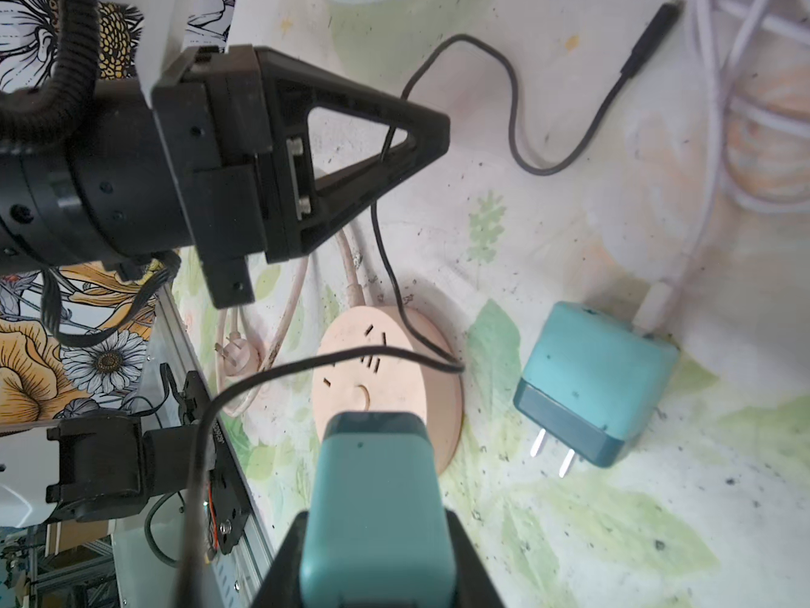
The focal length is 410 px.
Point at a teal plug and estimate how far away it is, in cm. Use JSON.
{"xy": [596, 374], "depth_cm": 14.4}
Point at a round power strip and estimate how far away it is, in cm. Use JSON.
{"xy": [370, 384], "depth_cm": 22.7}
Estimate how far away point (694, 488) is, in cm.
14.3
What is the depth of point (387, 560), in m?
0.068
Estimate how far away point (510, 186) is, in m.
0.202
